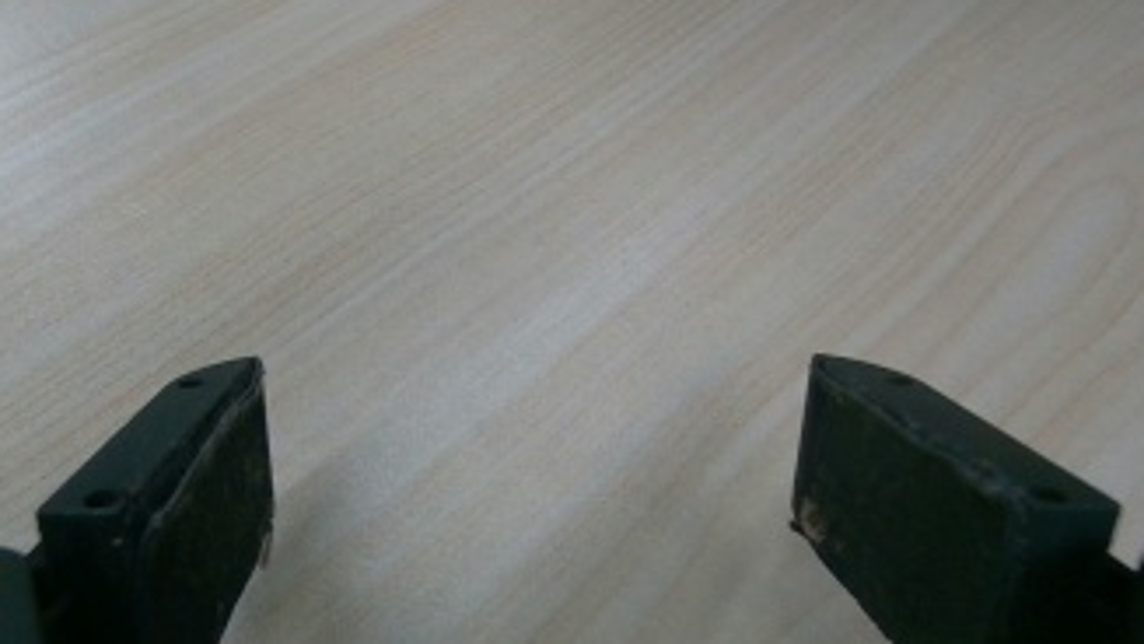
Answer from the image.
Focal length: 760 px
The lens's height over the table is 113mm.
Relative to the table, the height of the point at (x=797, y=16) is 0mm.
